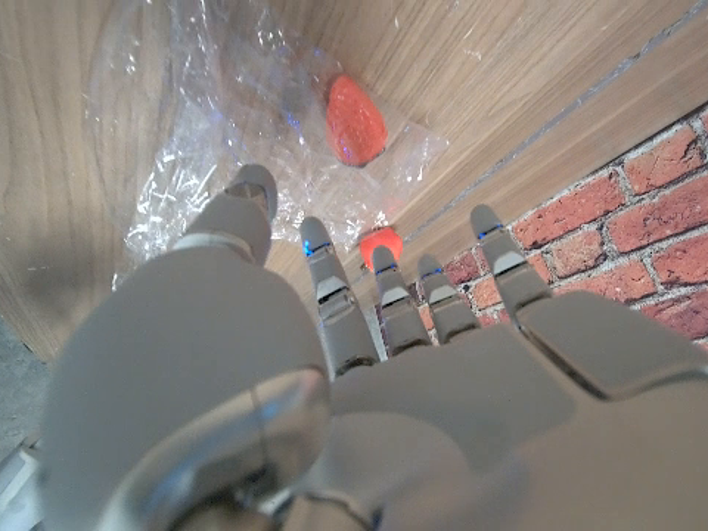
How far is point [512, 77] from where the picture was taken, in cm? 25.4cm
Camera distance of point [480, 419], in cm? 5.5cm
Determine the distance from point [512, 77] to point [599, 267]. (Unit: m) 0.430m
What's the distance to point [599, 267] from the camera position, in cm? 53.4cm
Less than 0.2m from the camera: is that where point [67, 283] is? no
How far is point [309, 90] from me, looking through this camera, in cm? 20.8cm
